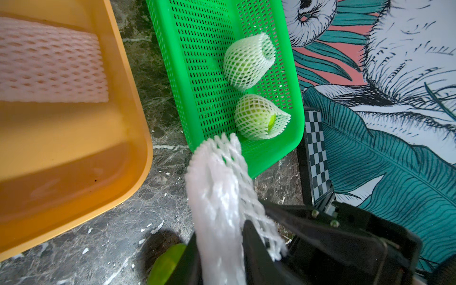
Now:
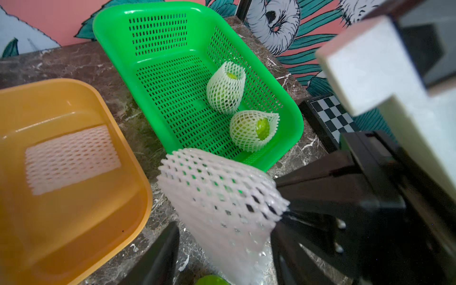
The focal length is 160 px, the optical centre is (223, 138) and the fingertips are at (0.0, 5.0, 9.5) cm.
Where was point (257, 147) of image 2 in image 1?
[259, 139]
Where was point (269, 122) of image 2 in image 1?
[277, 120]
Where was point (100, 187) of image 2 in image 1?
[73, 119]
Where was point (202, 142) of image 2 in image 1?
[205, 109]
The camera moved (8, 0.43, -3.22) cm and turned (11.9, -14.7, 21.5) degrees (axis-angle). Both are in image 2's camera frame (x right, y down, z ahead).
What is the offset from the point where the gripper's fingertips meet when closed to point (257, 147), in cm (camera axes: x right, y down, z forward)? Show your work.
Match in image 1: (259, 139)
Lens distortion: small
With the camera's turn undone = (259, 139) rotated by (-11.9, 14.7, -21.5) degrees = (310, 151)
Disparity in x = 310 − 257 = 53 px
Pixels from centre = 310 − 223 = 87 px
Depth = (focal length × move right − pixels from centre × move ahead) / disparity = (160 × 8 − 87 × (-3.22)) / 53 = (1280 − (-280.14)) / 53 = 1560.14 / 53 = 29.4 cm
Right of the camera = (x − centre x) × depth / focal length = (257 − 223) × 29.4 / 160 = 6.2 cm
Down from the camera = (y − centre y) × depth / focal length = (147 − 138) × 29.4 / 160 = 1.7 cm
From the fingertips = (right, down, depth) − fingertips = (6.2, 1.7, 29.4) − (0.0, 5.0, 9.5) = (6.2, -3.3, 19.9) cm
Between the fingers? no
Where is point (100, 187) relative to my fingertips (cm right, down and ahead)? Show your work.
Match in image 1: (73, 119)
Lens distortion: small
With the camera's turn undone = (73, 119) rotated by (-11.9, 14.7, -21.5) degrees = (141, 193)
Disparity in x = 141 − 100 = 41 px
Pixels from centre = 141 − 223 = -82 px
Depth = (focal length × move right − pixels from centre × move ahead) / disparity = (160 × 8 − (-82) × (-3.22)) / 41 = (1280 − 264.04) / 41 = 1015.96 / 41 = 24.8 cm
Right of the camera ≈ -19.1 cm
Down from the camera ≈ 7.2 cm
From the fingertips = (right, down, depth) − fingertips = (-19.1, 7.2, 24.8) − (0.0, 5.0, 9.5) = (-19.1, 2.2, 15.3) cm
Between the fingers? no
